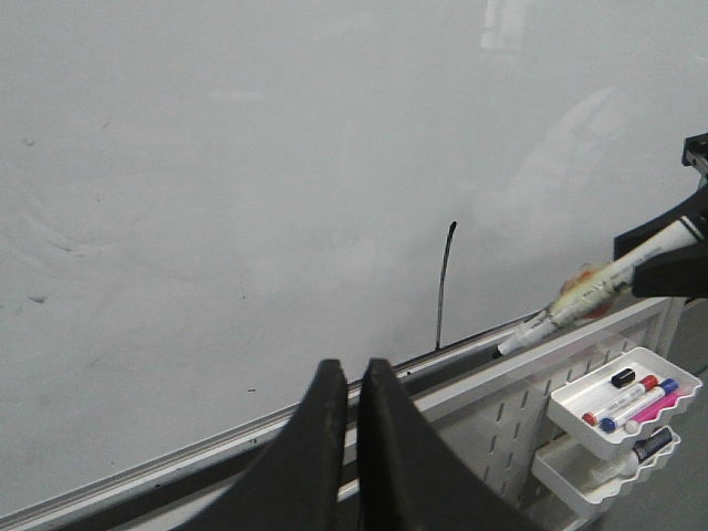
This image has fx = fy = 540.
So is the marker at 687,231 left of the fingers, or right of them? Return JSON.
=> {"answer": "right"}
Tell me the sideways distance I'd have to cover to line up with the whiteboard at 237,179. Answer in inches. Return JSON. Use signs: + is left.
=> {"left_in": 2.4}
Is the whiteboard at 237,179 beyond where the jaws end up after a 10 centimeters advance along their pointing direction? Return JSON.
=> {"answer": true}
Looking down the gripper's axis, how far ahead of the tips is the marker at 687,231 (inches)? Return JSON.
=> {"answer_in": 6.5}
